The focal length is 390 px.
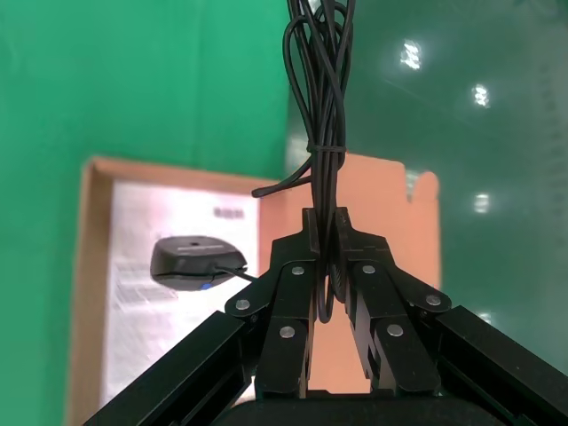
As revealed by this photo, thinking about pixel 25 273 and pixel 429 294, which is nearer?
pixel 429 294

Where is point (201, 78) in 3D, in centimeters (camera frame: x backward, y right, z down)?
(-40.9, -8.6, -14.0)

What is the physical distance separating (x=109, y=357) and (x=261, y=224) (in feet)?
0.622

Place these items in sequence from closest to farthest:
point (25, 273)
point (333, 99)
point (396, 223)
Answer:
point (333, 99) < point (25, 273) < point (396, 223)

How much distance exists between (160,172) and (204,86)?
0.392 ft

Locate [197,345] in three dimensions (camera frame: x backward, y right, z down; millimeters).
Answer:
(-87, -19, 30)

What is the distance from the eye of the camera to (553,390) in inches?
2.77

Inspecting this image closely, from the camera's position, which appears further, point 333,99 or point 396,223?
point 396,223

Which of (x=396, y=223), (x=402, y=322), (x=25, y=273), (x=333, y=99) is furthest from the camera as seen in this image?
(x=396, y=223)

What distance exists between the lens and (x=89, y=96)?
1.127ft

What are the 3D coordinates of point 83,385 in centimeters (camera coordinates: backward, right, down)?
(-31.6, -16.1, 14.0)

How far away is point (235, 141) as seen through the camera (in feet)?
1.402

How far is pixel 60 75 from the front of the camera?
13.05 inches

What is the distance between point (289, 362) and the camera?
0.080 metres

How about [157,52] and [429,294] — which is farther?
[157,52]

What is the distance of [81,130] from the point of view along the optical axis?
0.337 meters

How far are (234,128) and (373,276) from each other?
1.136 ft

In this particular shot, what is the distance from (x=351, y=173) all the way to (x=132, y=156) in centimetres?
22.1

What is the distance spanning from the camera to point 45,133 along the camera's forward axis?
322 mm

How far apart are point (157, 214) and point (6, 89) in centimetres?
14.9

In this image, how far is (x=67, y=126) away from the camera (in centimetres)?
33.1

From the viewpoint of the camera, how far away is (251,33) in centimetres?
45.6

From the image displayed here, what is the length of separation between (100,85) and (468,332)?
361 mm
